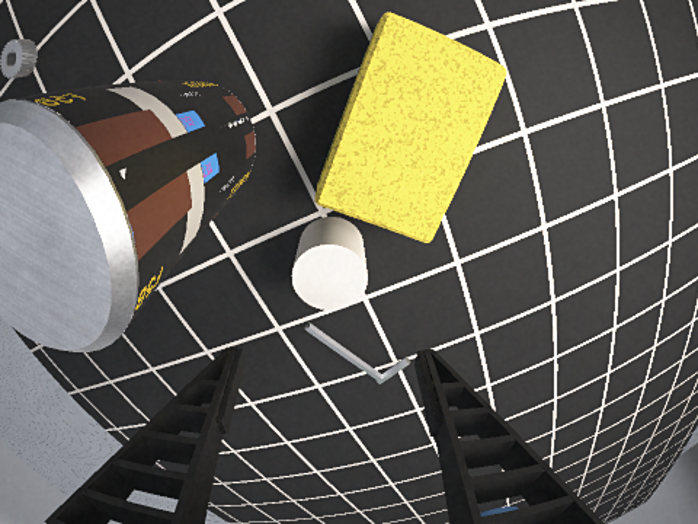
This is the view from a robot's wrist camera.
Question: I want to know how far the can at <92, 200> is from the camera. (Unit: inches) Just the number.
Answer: 2.1

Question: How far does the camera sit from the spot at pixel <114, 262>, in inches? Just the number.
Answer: 2.3

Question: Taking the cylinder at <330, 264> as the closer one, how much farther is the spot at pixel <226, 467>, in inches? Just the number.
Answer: 5.7

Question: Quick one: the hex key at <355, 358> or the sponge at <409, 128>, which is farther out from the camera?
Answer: hex key

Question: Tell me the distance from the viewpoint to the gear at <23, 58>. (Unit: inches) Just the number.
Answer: 4.6

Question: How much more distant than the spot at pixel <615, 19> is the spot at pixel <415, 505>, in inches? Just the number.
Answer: 8.7

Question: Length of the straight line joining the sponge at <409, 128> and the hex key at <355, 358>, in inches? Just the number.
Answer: 5.8

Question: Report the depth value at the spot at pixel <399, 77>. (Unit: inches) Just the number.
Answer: 4.9

